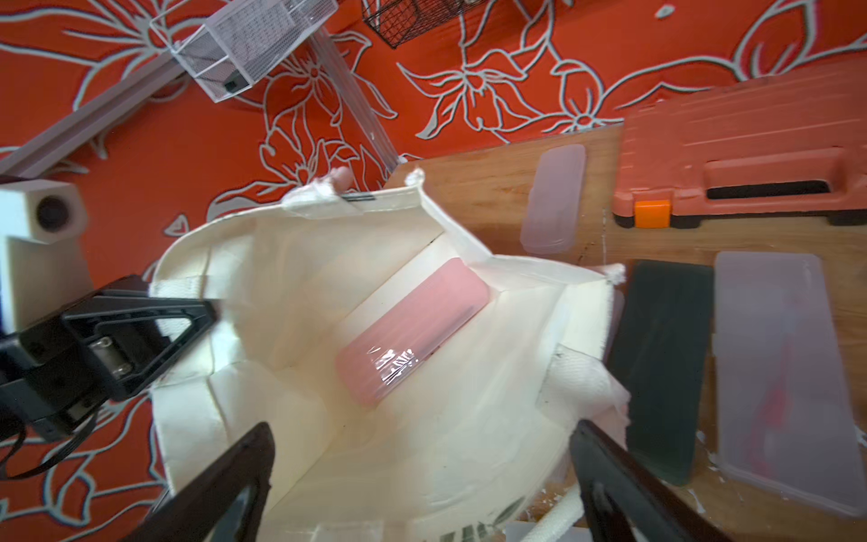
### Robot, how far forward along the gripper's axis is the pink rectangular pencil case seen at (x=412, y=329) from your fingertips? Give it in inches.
~9.0 in

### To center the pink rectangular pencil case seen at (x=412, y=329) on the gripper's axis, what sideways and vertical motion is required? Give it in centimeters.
1.7 cm to the left / 13.6 cm down

